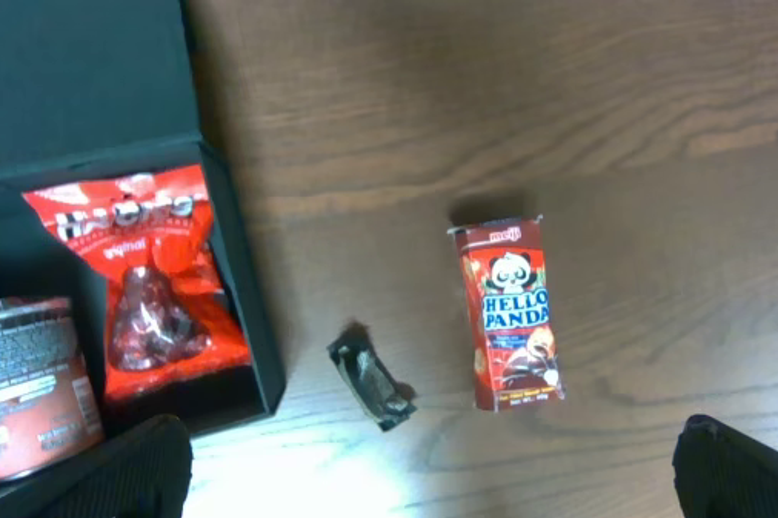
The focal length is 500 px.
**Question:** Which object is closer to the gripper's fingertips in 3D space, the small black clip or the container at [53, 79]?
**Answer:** the small black clip

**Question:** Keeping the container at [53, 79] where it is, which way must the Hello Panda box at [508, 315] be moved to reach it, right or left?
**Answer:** left

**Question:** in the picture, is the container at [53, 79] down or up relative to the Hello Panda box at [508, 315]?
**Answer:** up

